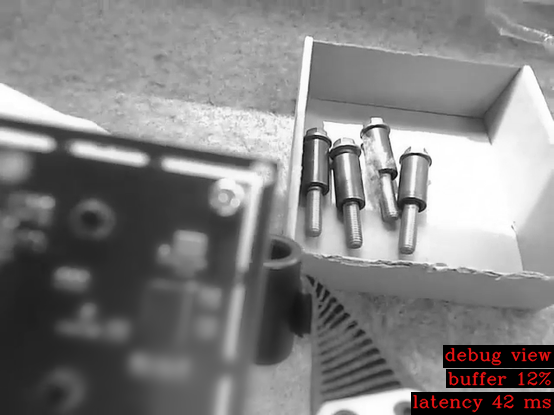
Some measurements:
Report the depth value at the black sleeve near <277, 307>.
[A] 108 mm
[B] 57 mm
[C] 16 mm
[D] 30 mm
[A] 108 mm
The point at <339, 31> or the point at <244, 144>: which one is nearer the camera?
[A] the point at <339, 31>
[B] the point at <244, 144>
[B] the point at <244, 144>
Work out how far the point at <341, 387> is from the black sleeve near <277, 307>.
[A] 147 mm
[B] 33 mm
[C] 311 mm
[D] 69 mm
[B] 33 mm
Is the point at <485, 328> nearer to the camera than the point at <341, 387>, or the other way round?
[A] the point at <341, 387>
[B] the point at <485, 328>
[A] the point at <341, 387>
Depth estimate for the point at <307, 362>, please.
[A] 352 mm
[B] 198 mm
[B] 198 mm
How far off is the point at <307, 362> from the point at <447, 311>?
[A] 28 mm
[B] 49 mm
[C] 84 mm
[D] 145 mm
[C] 84 mm
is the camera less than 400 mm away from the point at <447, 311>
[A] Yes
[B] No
[A] Yes
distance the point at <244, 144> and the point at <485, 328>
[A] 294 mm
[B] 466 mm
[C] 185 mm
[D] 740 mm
[C] 185 mm
